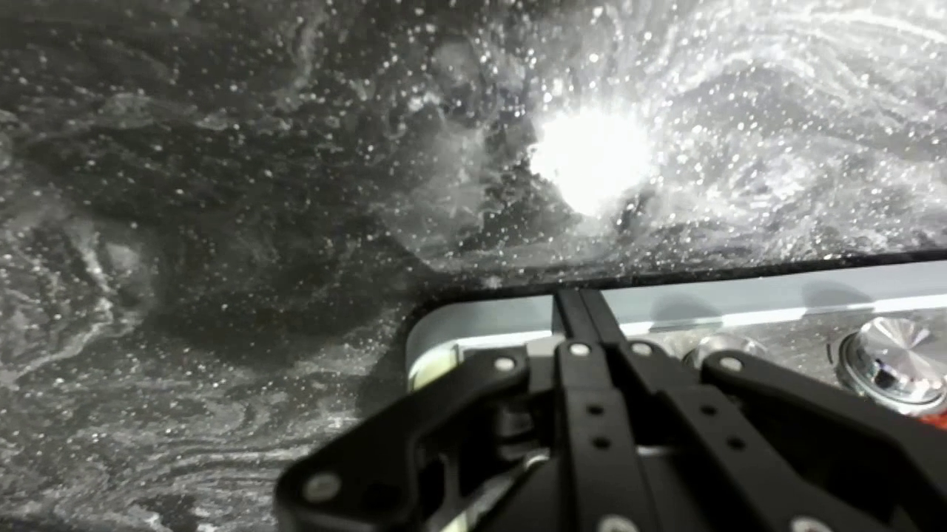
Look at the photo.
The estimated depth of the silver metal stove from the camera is 19.6 cm.
